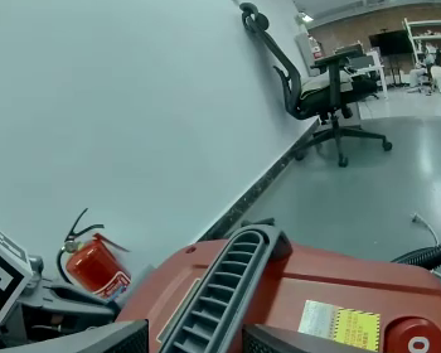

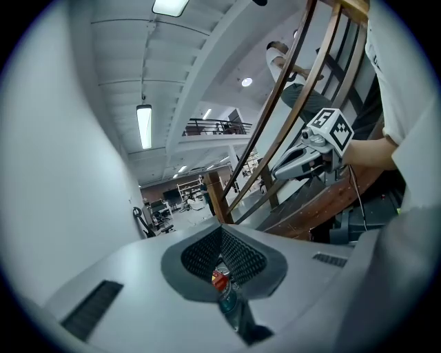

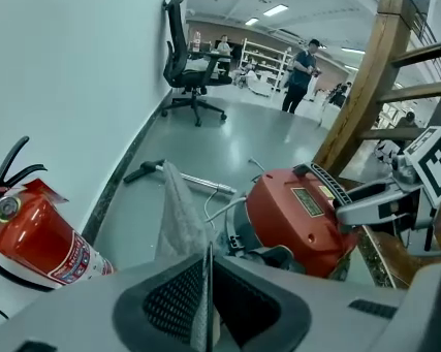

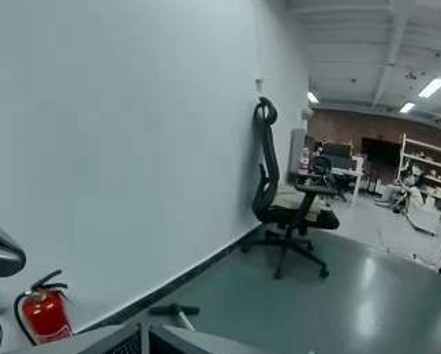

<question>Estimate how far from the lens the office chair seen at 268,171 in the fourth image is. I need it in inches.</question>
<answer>The office chair seen at 268,171 in the fourth image sits about 57.2 inches away.</answer>
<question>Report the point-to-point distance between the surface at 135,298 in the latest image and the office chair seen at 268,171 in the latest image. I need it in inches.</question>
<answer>About 44.5 inches, straight-line.</answer>
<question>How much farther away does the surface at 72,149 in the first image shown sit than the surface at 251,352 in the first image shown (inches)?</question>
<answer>16.5 inches more distance.</answer>
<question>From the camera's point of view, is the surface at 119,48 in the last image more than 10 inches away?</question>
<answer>Yes.</answer>
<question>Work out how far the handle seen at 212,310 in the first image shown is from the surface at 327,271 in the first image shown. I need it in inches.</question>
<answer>roughly 3.3 inches</answer>
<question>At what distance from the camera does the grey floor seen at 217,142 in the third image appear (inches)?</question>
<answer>The camera is 48.8 inches from the grey floor seen at 217,142 in the third image.</answer>
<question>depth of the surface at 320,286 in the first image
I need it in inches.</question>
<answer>Somewhere near 4.2 inches.</answer>
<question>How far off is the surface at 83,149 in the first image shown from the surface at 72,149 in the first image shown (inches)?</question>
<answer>It's about 1.4 inches.</answer>
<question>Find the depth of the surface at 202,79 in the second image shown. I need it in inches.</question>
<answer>Estimated at 39.0 inches.</answer>
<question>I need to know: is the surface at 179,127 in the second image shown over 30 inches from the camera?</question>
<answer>Yes.</answer>
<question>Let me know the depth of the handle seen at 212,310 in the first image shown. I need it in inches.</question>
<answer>The camera is 3.3 inches from the handle seen at 212,310 in the first image shown.</answer>
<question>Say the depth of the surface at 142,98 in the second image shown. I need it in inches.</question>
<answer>Close to 41.8 inches.</answer>
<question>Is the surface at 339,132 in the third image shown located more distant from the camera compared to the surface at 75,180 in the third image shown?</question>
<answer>Yes.</answer>
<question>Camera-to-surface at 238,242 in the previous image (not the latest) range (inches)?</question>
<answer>Close to 11.1 inches.</answer>
